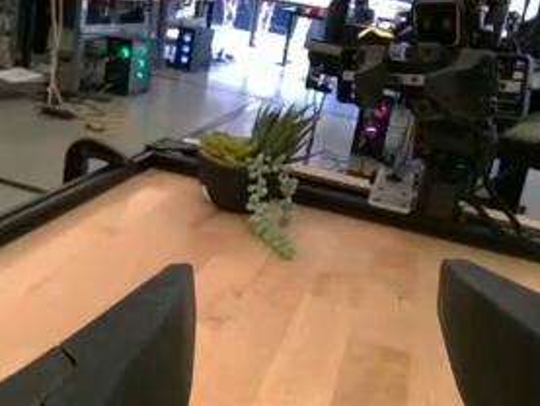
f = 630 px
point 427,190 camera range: 75.3cm
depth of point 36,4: 445.0cm
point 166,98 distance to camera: 494.6cm
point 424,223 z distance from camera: 75.1cm
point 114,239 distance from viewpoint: 58.1cm
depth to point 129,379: 7.0cm
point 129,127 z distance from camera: 398.5cm
